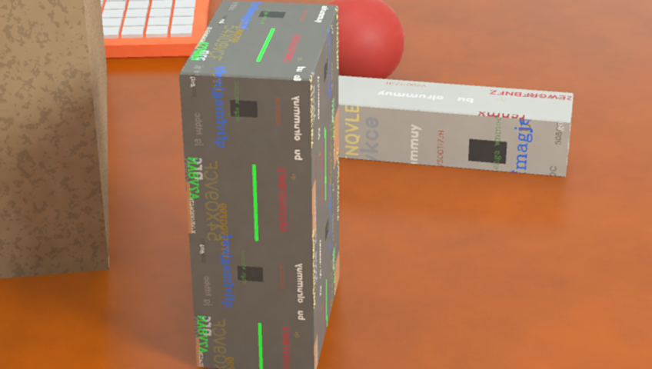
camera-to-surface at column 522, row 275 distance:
793mm.
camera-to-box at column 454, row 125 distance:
897mm.
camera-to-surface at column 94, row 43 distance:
845mm.
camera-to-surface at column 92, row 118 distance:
757mm.
